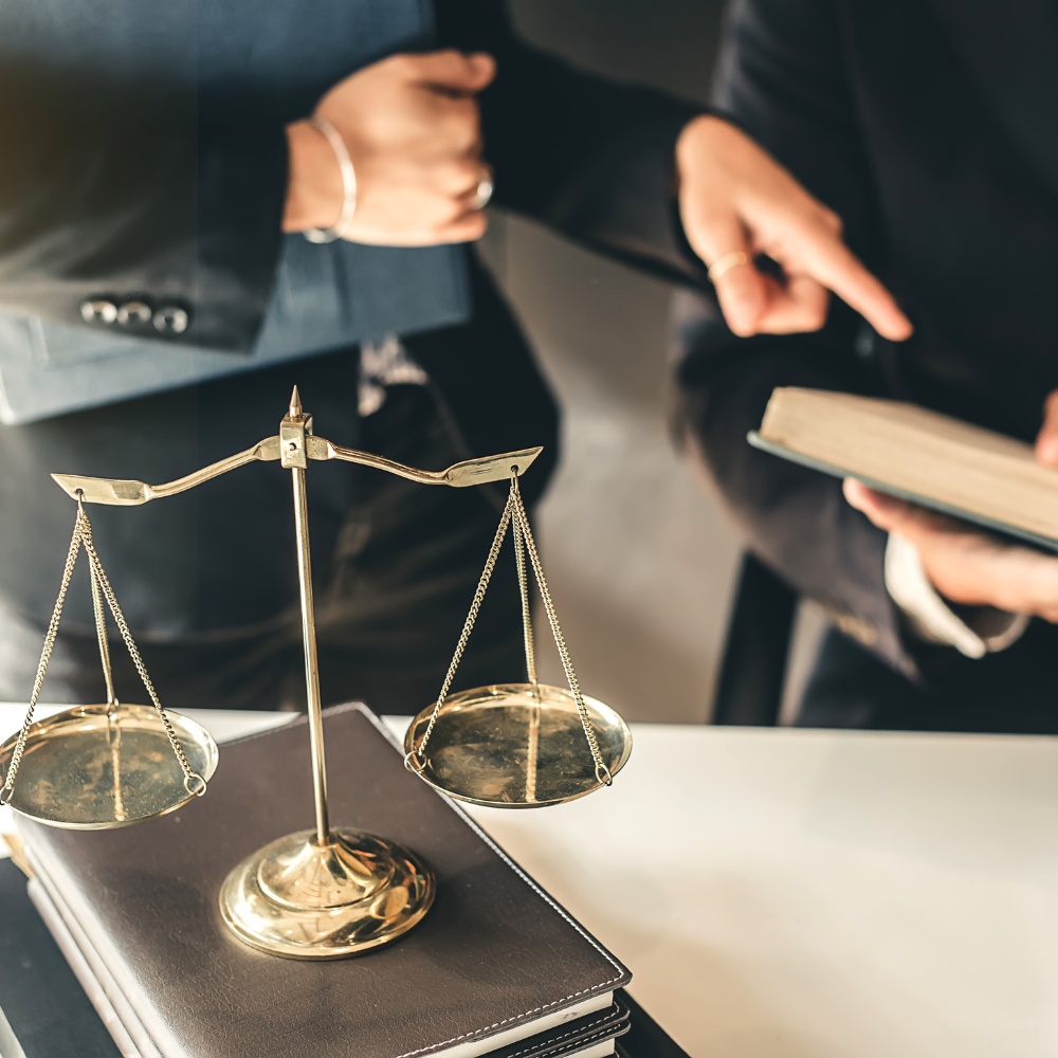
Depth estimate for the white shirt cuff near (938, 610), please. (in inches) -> 40.5 inches or so.
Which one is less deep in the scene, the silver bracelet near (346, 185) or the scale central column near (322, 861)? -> The scale central column is nearer.
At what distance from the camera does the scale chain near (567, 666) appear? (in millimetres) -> Maybe 693 millimetres.
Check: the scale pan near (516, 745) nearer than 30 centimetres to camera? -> no
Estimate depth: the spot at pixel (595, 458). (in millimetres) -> Roughly 1001 millimetres from the viewpoint.
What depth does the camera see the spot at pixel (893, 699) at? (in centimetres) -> 109.8 centimetres from the camera.
